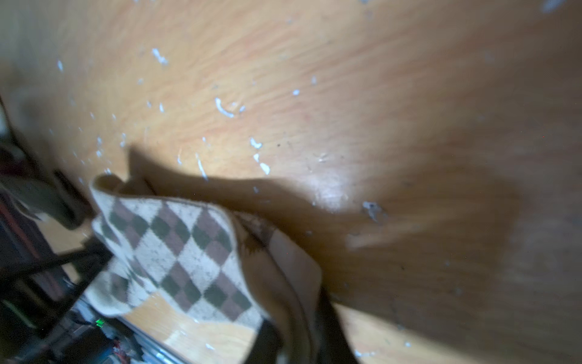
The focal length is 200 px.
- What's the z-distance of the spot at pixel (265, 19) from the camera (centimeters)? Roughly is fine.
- 7cm
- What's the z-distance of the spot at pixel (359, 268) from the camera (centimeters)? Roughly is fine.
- 8cm
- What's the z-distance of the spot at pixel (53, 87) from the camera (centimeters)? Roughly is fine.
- 17cm
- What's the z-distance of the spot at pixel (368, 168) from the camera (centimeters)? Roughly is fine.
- 7cm
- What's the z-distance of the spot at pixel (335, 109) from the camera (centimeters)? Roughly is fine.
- 7cm
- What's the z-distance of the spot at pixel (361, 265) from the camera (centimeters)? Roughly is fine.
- 8cm
